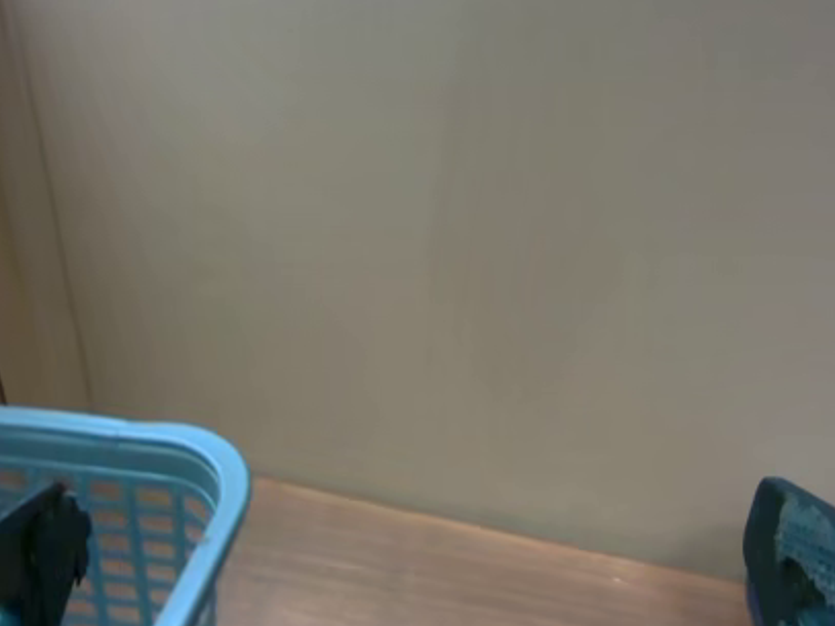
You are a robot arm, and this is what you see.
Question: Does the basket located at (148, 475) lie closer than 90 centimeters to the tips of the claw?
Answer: yes

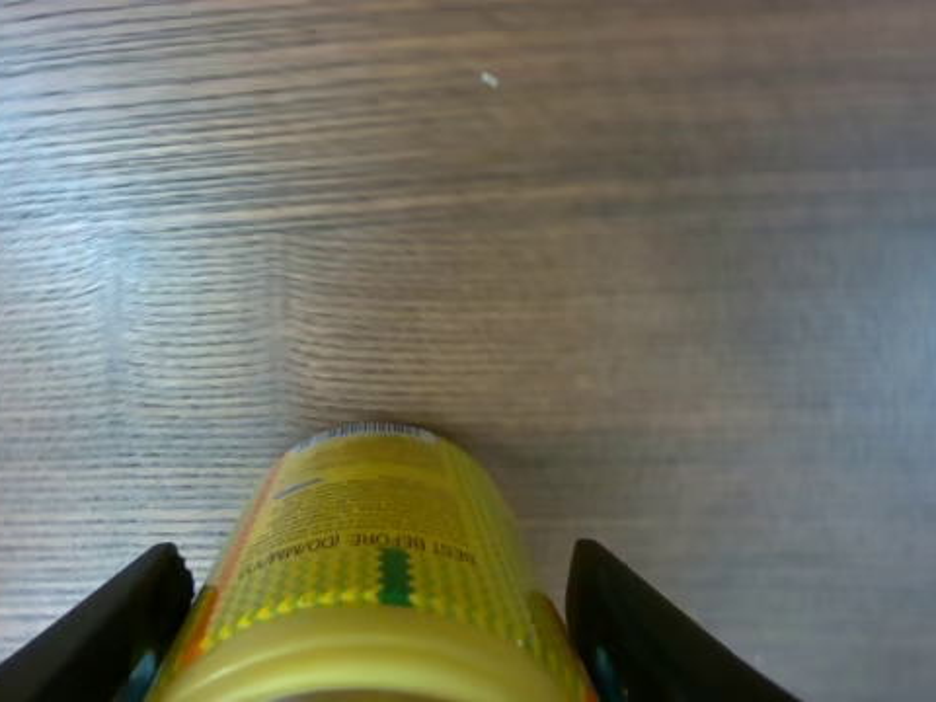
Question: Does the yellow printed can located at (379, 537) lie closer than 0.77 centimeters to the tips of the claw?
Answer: no

